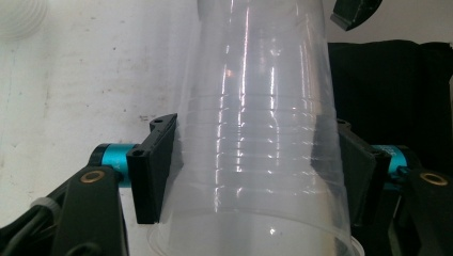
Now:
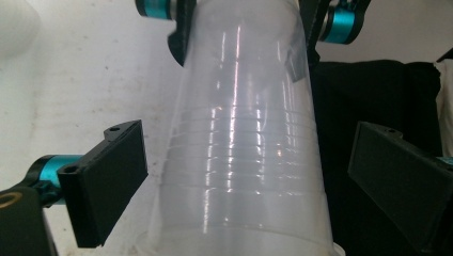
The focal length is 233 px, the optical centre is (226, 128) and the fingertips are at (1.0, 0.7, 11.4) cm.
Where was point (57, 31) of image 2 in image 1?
[65, 12]
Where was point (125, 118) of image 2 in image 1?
[134, 99]
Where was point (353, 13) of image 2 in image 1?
out of view
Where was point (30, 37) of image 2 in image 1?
[40, 18]
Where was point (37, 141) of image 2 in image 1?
[51, 120]
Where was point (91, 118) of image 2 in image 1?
[100, 99]
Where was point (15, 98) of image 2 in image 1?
[28, 79]
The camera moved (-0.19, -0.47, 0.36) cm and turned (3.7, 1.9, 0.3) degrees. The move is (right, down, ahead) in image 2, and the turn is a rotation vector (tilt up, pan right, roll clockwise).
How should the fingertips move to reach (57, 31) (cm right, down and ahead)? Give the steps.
Same point in image 1: (65, 12)
Lens distortion: small
With the camera's turn undone = (65, 12) rotated by (-3.7, -1.9, -0.3) degrees = (58, 29)
Parallax in y = 29 - 31 = -2 px, too small to triangulate
Depth: about 25.5 cm
Right of the camera: about -18.8 cm
Down from the camera: about -10.7 cm
Offset = (right, down, depth) - fingertips = (-18.8, -10.7, 25.5) - (1.0, 0.7, 11.4) = (-19.8, -11.4, 14.1) cm
Between the fingers? no
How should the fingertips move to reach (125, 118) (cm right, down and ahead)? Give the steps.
Same point in image 1: (134, 99)
Lens distortion: small
With the camera's turn undone = (134, 99) rotated by (-3.7, -1.9, -0.3) degrees = (125, 114)
Parallax in y = 114 - 118 = -4 px, too small to triangulate
Depth: about 22.7 cm
Right of the camera = (x - centre x) * depth / focal length = (125 - 226) * 22.7 / 233 = -9.8 cm
Down from the camera = (y - centre y) * depth / focal length = (118 - 128) * 22.7 / 233 = -1.0 cm
Offset = (right, down, depth) - fingertips = (-9.8, -1.0, 22.7) - (1.0, 0.7, 11.4) = (-10.8, -1.7, 11.3) cm
Between the fingers? no
